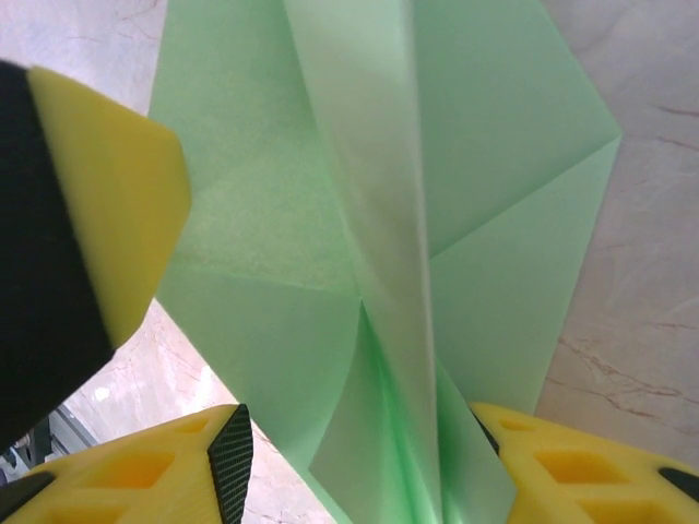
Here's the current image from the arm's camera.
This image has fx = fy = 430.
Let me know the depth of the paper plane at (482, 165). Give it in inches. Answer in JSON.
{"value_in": 3}
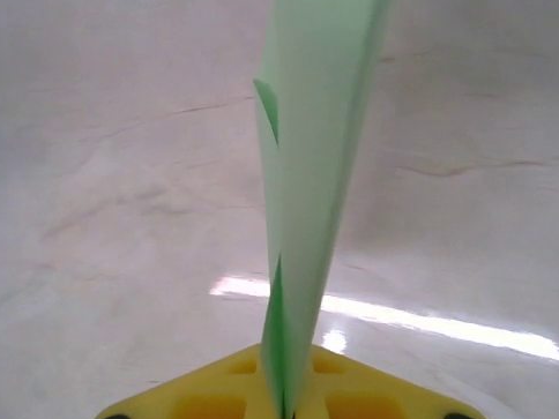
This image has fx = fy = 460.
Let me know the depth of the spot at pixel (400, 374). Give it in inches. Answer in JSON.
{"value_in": 8}
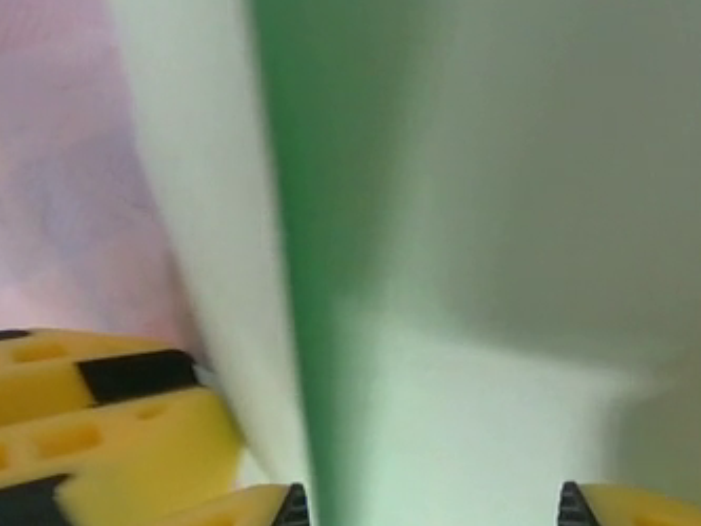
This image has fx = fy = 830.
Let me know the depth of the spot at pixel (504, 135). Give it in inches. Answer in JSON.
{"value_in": 3}
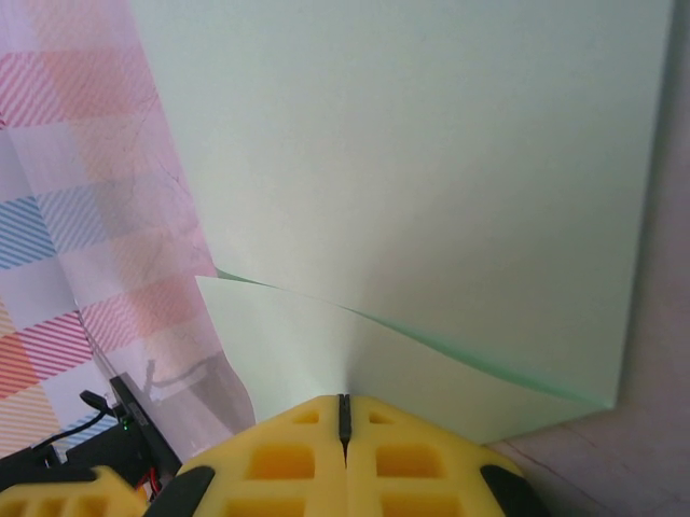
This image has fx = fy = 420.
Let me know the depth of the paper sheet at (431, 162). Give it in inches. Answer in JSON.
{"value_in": 2}
